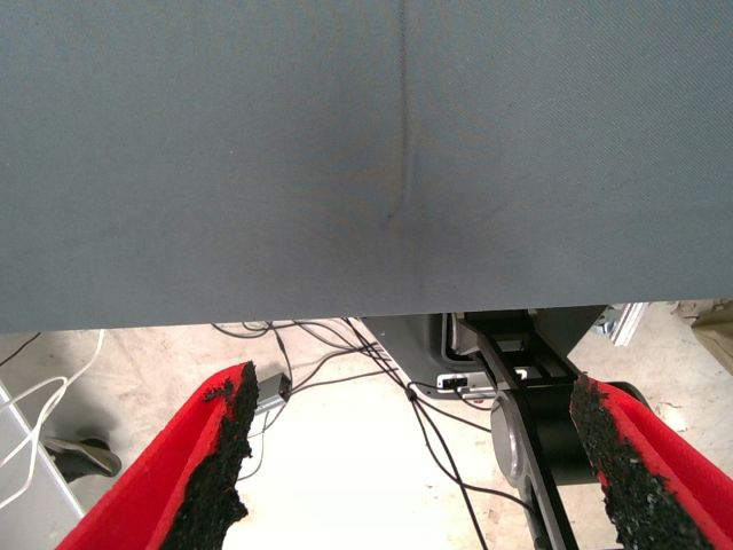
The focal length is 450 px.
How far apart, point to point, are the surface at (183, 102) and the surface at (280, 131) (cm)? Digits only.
4.5

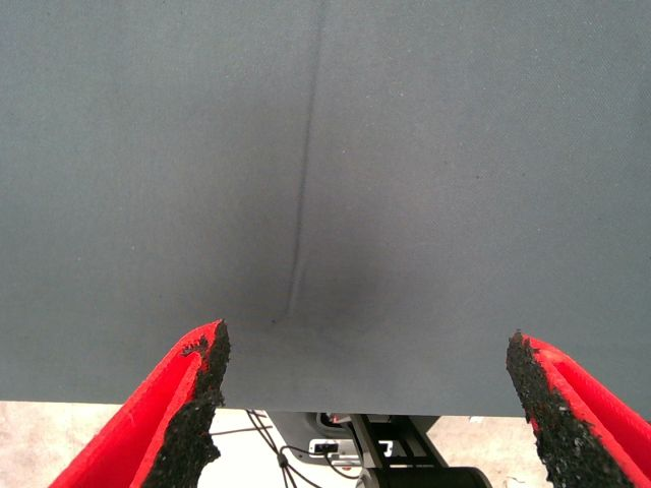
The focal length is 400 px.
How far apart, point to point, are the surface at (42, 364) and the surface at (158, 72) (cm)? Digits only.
17.2

